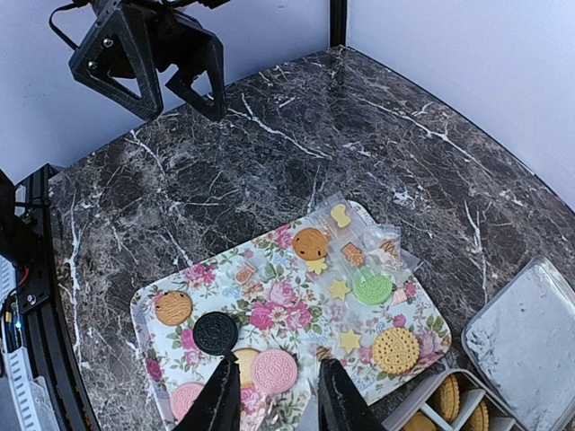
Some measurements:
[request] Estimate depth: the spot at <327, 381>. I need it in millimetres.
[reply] 80
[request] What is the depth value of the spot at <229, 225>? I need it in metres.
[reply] 0.379
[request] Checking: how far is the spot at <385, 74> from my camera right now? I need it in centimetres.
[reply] 56.1
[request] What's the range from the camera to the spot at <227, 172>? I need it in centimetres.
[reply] 43.0
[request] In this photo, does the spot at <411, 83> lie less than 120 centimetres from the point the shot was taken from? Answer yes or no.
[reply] yes
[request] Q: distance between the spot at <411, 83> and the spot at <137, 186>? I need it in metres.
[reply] 0.535
